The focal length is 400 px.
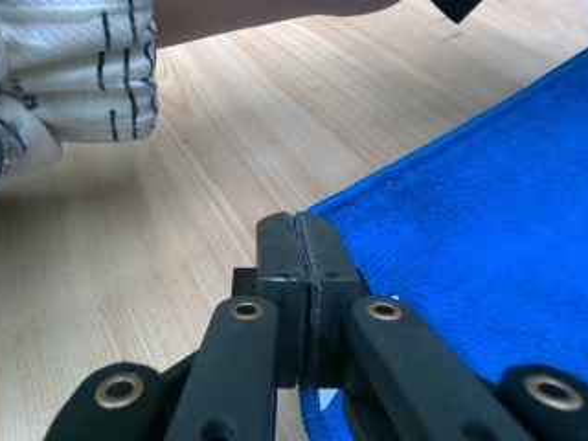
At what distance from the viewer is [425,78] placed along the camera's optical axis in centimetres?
23.6

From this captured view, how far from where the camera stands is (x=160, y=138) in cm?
21.2

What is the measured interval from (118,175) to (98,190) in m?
0.012

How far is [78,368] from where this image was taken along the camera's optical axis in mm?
137

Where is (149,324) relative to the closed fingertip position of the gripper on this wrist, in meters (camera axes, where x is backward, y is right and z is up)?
(-0.035, -0.054, -0.033)

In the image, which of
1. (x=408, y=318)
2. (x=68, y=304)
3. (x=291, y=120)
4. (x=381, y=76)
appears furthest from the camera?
(x=381, y=76)

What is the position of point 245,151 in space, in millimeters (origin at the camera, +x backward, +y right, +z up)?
(-203, -25, 35)

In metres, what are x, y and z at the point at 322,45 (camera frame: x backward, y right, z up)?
(-0.262, 0.018, 0.114)

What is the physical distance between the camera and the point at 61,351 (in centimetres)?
14.1

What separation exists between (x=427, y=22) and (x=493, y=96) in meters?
0.084

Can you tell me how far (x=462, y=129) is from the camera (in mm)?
199

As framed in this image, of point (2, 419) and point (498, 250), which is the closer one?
point (2, 419)

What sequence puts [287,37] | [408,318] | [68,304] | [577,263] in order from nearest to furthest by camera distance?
[408,318], [68,304], [577,263], [287,37]

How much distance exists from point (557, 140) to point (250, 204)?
6.20 inches

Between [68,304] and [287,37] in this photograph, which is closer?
[68,304]

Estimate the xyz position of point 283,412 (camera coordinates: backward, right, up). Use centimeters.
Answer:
(-10.9, -0.3, -5.3)

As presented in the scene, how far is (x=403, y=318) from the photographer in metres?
0.070

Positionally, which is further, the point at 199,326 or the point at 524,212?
the point at 524,212

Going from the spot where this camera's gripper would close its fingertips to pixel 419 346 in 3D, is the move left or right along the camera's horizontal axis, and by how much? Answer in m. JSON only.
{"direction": "right", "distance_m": 0.020}

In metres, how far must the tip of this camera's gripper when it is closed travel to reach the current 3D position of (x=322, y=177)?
0.084

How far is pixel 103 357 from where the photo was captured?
140mm

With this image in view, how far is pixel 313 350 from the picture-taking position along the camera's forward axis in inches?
3.24

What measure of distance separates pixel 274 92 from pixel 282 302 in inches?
7.01

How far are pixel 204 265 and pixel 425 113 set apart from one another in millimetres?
140

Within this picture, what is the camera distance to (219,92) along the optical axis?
0.773 ft

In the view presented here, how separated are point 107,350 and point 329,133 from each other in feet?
0.474

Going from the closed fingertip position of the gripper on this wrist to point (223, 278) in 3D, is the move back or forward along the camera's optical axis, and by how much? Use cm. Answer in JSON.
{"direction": "forward", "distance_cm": 4.6}
